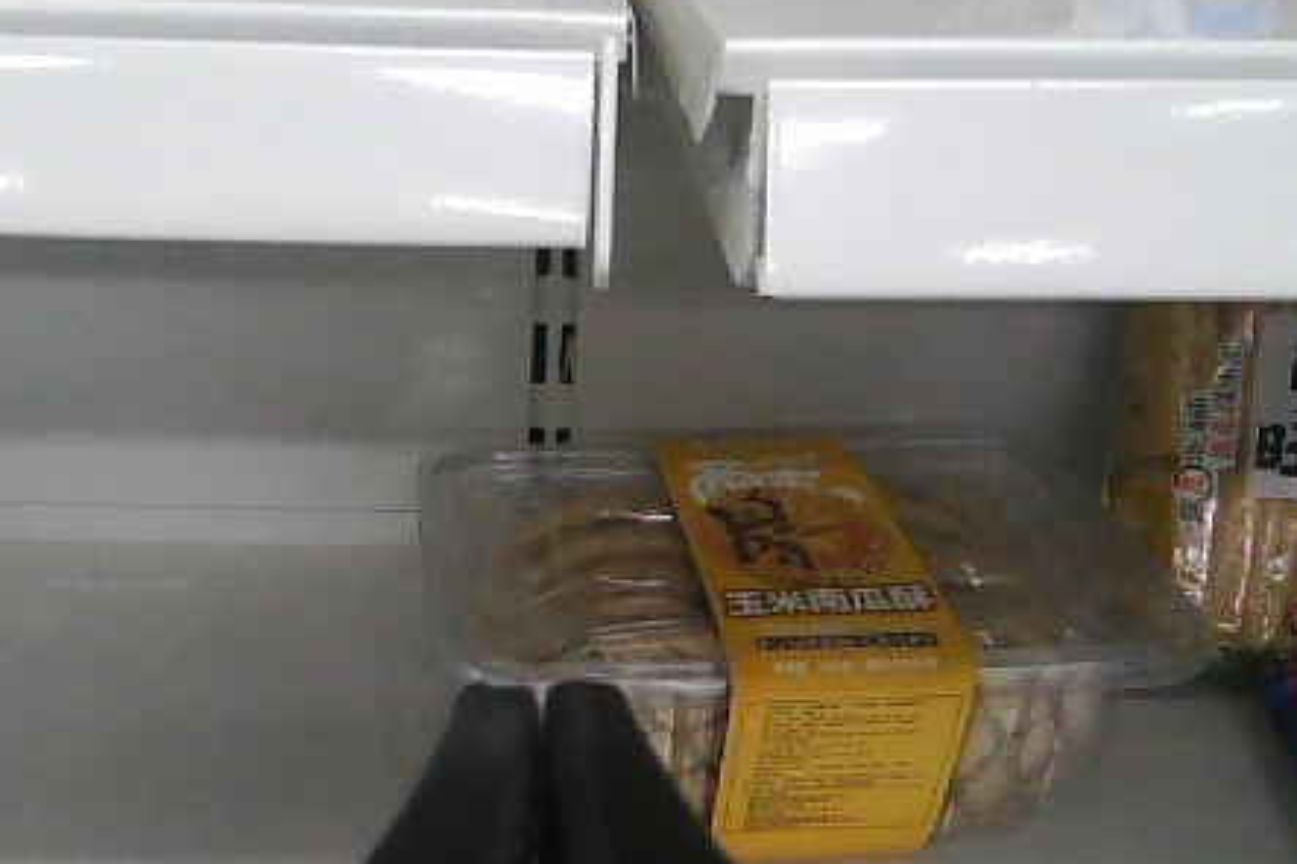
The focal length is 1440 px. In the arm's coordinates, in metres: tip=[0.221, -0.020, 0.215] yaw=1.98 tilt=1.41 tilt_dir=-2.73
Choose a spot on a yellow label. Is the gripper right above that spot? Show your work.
Yellow label: pixel (853, 678)
Going straight down, the gripper lands: below the picture
Offset right in the picture ≈ 0.101 m
Offset up in the picture ≈ 0.234 m
Picture right, in the arm's axes = (cos(yaw), sin(yaw)) = (cos(1.98), sin(1.98)) = (-0.398, 0.917)
Picture up, in the arm's axes = (-sin(yaw), cos(yaw)) = (-0.917, -0.398)
Move = offset right * picture right + offset up * picture up = 0.101 * (-0.398, 0.917) + 0.234 * (-0.917, -0.398) = (-0.255, -0.001) m
Target = tip + move = (0.221, -0.020) + (-0.255, -0.001) = (-0.034, -0.021) m
Length of the move = sqrt((-0.255)^2 + (-0.001)^2) = 0.255 m
Lined up (within 0.02 m)? 0.255 >= 0.02, so no
